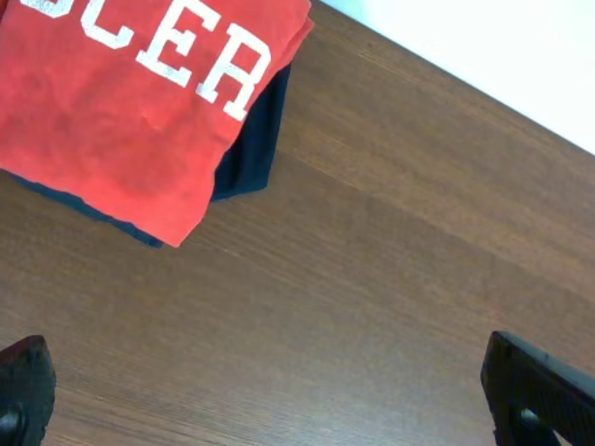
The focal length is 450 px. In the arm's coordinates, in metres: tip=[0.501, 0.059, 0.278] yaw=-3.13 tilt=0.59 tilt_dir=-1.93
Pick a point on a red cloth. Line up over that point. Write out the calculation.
Red cloth: at (47, 101)
Spot straight below the gripper: (189, 270)
Gap right in the picture ~ -0.091 m
Gap up in the picture ~ 0.104 m
Picture right, in the arm's axes = (cos(yaw), sin(yaw)) = (cos(-3.13), sin(-3.13)) = (-1.000, -0.012)
Picture up, in the arm's axes = (-sin(yaw), cos(yaw)) = (0.012, -1.000)
Move = gap right * picture right + gap up * picture up = -0.091 * (-1.000, -0.012) + 0.104 * (0.012, -1.000) = (0.092, -0.103) m
Goal = tip + move = (0.501, 0.059) + (0.092, -0.103) = (0.593, -0.044) m
Length of the move = sqrt(0.092**2 + (-0.103)**2) = 0.138 m
Already lined up (within 0.02 m)? 0.138 >= 0.02, so no
